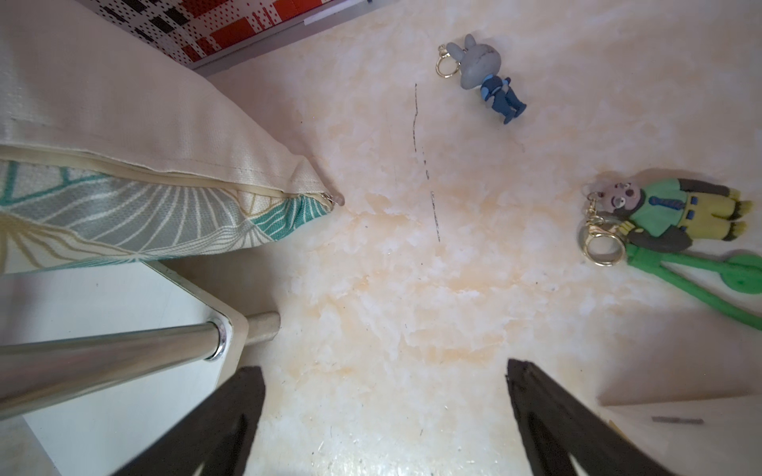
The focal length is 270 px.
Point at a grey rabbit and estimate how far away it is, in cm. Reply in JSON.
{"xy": [477, 58], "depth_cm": 21.1}
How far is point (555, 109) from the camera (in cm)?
21.5
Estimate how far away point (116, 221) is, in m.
0.146
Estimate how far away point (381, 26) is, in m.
0.288
